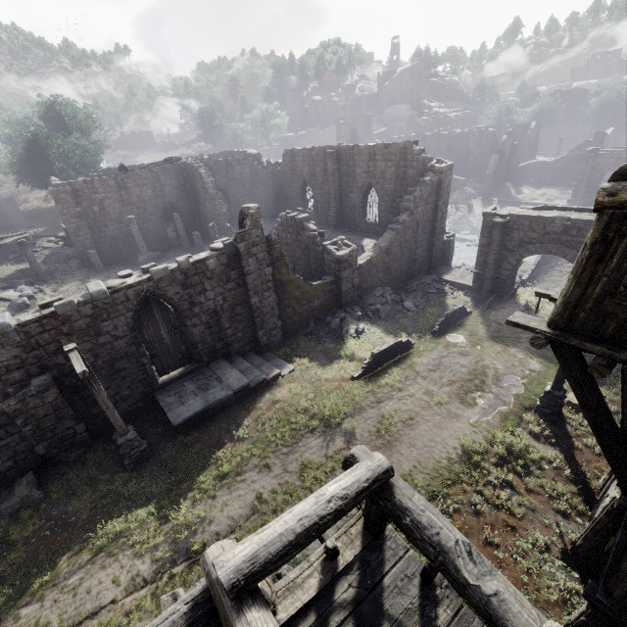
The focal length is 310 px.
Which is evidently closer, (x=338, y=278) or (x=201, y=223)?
(x=338, y=278)

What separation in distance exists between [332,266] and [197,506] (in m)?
12.6

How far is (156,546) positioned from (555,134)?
9057cm

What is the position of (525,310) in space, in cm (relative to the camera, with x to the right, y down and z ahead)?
(1297, -21, 1917)

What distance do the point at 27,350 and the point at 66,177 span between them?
35219 mm

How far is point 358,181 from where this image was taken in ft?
86.2

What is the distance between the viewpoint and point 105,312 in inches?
418

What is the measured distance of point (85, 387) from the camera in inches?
434

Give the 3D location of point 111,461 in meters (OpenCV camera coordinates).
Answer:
(-7.07, 5.19, 10.95)

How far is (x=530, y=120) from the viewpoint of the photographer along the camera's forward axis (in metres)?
71.2

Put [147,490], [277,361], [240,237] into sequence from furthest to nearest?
[277,361] > [240,237] > [147,490]

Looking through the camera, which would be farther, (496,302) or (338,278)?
(496,302)

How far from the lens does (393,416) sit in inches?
454

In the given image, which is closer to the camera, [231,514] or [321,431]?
[231,514]

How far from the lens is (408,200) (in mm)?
20453

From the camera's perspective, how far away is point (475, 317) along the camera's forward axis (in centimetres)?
1788

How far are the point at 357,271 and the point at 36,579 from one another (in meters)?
16.6

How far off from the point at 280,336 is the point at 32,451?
10.1 meters

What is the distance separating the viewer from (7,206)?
36.8 metres

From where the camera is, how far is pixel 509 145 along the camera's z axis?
46.6 m

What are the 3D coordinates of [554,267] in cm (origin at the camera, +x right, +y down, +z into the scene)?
(2019, -382, 2631)

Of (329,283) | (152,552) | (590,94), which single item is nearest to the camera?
(152,552)

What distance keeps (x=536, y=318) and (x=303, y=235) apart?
1430 cm
